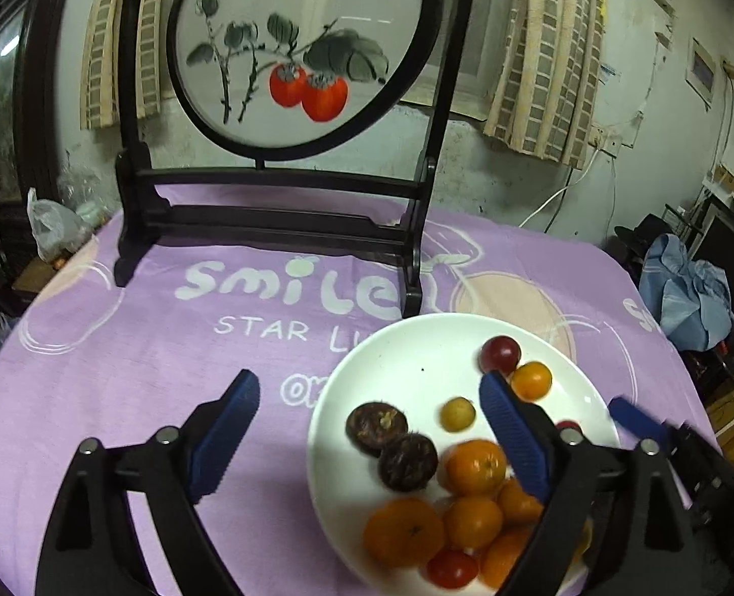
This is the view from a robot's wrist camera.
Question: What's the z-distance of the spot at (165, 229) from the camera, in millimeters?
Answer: About 316 mm

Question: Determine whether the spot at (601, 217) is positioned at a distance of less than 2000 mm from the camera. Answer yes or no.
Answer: Yes

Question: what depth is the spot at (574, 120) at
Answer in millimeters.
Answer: About 595 mm

